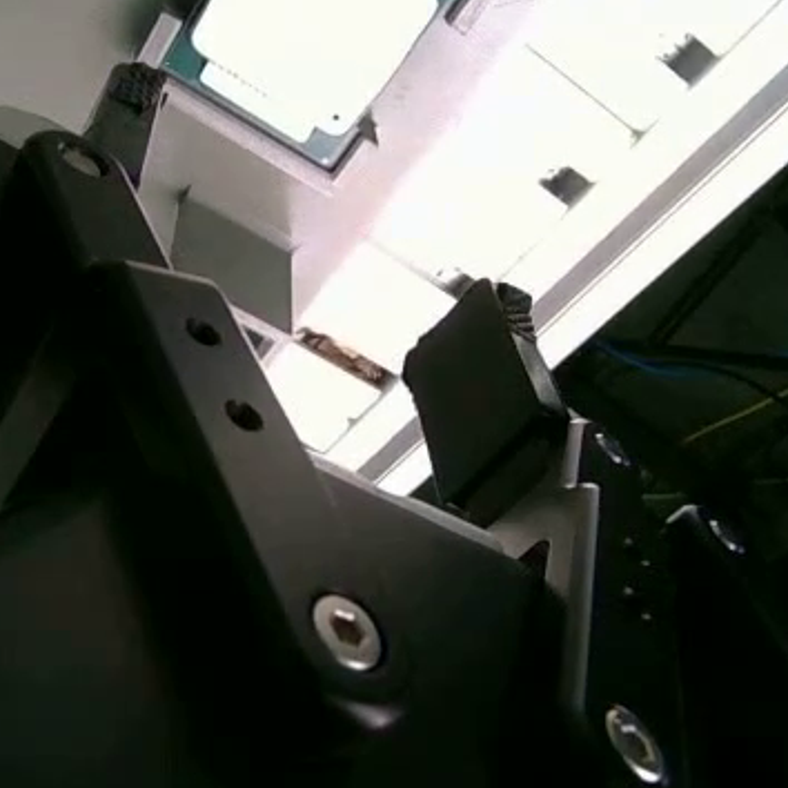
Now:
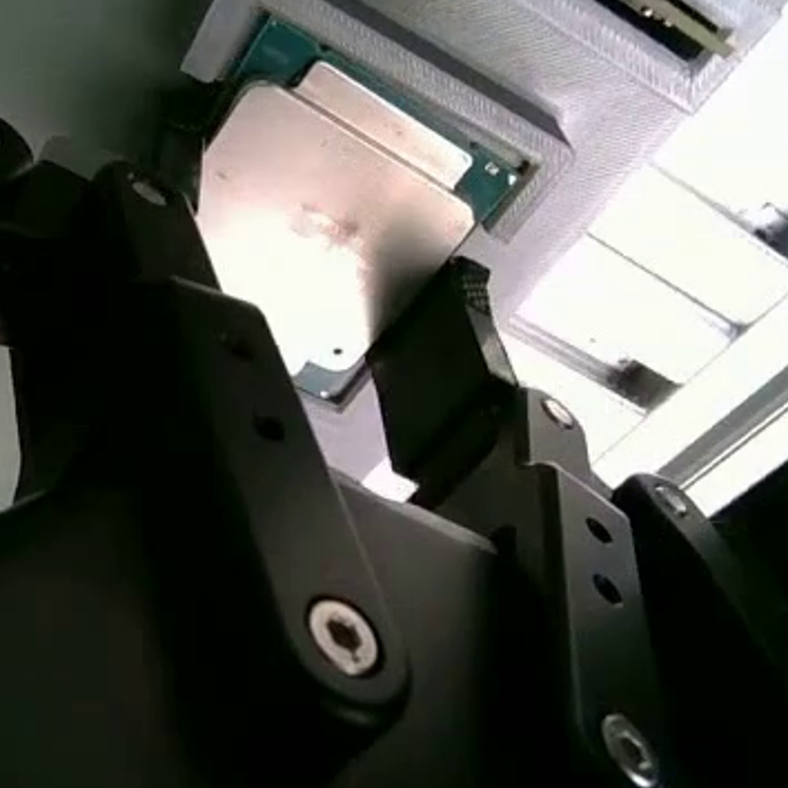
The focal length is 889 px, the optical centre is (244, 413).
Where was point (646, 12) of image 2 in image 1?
out of view
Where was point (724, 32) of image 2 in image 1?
out of view
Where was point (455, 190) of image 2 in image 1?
out of view
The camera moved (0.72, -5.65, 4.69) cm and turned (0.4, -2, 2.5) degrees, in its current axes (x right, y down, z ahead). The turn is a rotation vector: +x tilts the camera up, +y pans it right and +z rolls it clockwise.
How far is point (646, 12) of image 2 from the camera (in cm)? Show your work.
Match in image 1: out of view, so can't triangulate
Estimated depth ≈ 10.8 cm
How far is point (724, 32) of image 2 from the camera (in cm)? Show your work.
Match in image 1: out of view, so can't triangulate
Estimated depth ≈ 10.9 cm
